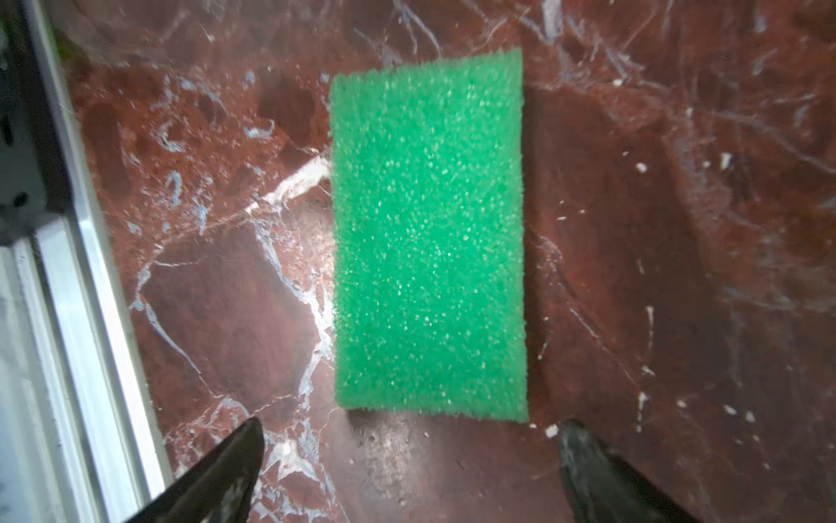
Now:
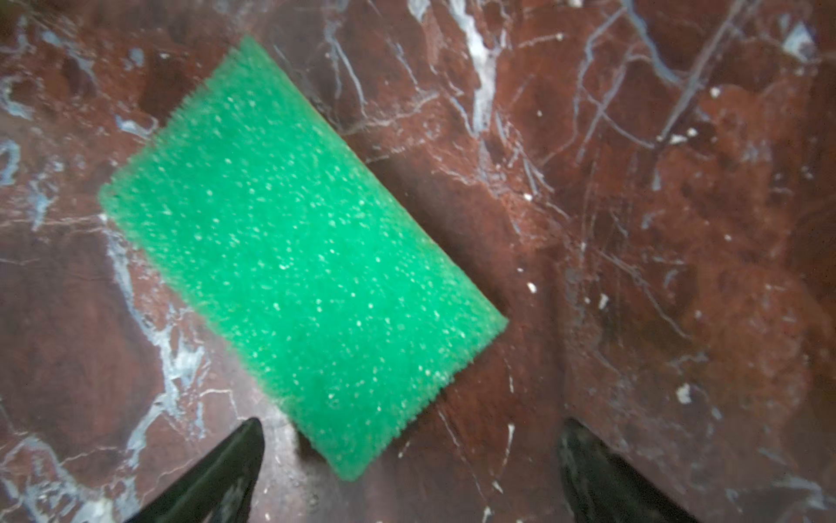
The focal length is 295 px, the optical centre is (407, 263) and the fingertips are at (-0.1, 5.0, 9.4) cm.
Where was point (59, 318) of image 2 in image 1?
[230, 298]
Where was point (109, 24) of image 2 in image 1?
[226, 59]
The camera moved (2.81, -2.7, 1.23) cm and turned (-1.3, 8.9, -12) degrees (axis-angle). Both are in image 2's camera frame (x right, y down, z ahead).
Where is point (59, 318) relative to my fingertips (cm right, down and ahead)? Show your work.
Match in image 1: (230, 298)
Lens distortion: small
Corrected for the turn = (230, 298) rotated by (1.3, -8.9, 12) degrees = (158, 248)
Shift in x = 158 - 59 = 99 px
Pixels from centre = 158 - 407 = -249 px
Depth = (focal length × move right - pixels from centre × move ahead) / shift = (295 × 2.81 - (-249) × 1.23) / 99 = (828.95 - (-306.27)) / 99 = 1135.22 / 99 = 11.5 cm
Right of the camera = (x - centre x) × depth / focal length = (59 - 407) × 11.5 / 295 = -13.6 cm
Down from the camera = (y - centre y) × depth / focal length = (318 - 263) × 11.5 / 295 = 2.1 cm
From the fingertips = (right, down, depth) - fingertips = (-13.6, 2.1, 11.5) - (-0.1, 5.0, 9.4) = (-13.5, -2.9, 2.1) cm
Between the fingers? no
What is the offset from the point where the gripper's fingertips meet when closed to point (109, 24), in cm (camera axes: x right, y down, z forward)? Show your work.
Match in image 1: (226, 59)
Lens distortion: small
Corrected for the turn = (226, 59) rotated by (1.3, -8.9, 12) degrees = (208, -16)
Shift in x = 208 - 109 = 99 px
Pixels from centre = 208 - 407 = -199 px
Depth = (focal length × move right - pixels from centre × move ahead) / shift = (295 × 2.81 - (-199) × 1.23) / 99 = (828.95 - (-244.77)) / 99 = 1073.72 / 99 = 10.8 cm
Right of the camera ≈ -10.9 cm
Down from the camera ≈ -8.2 cm
From the fingertips = (right, down, depth) - fingertips = (-10.9, -8.2, 10.8) - (-0.1, 5.0, 9.4) = (-10.8, -13.2, 1.4) cm
Between the fingers? no
